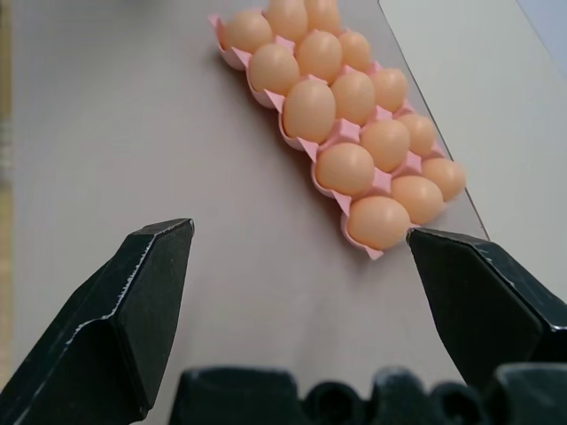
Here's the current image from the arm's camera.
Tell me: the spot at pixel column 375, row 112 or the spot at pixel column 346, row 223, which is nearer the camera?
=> The spot at pixel column 346, row 223
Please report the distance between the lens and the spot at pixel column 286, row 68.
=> 0.265 m
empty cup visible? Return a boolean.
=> False
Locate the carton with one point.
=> column 372, row 251
